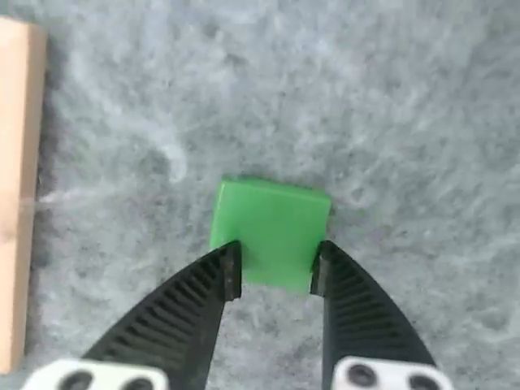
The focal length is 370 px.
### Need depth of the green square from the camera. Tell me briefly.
Looks like 115 mm.

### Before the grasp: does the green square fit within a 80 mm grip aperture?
yes

